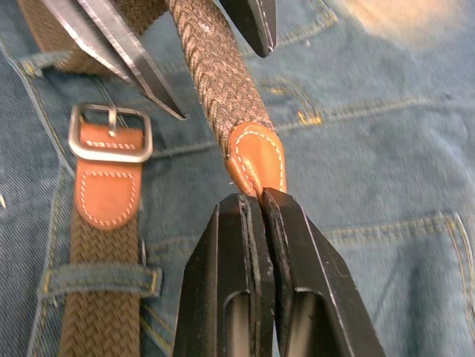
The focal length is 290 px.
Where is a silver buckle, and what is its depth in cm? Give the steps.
Position in the image: (87, 152)
Opposite edges: (69, 129), (151, 138)
Span in pixels = √((151 − 69)² + (138 − 129)²) = 82 px
True span ≈ 3.8 cm
Depth = focal length × true span ÷ span in pixels = 290 × 3.8 ÷ 82 = 13.4 cm
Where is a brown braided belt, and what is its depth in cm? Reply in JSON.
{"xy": [101, 321], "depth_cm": 11.0}
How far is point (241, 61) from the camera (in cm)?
12.1
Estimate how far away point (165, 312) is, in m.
0.128
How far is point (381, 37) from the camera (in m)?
0.261
